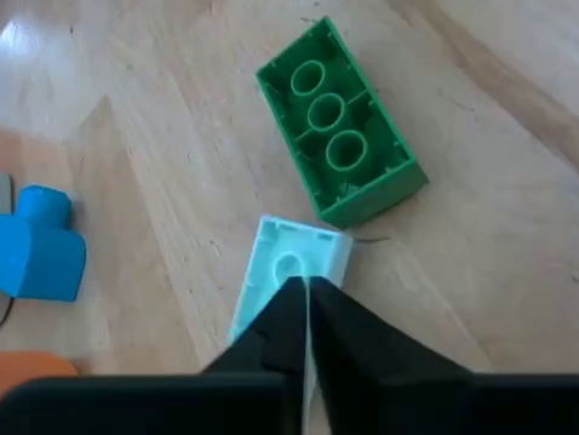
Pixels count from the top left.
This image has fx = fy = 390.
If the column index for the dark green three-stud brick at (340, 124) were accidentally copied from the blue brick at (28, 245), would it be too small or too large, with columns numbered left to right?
too small
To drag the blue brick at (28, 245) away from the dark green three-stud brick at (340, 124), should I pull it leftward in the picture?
yes
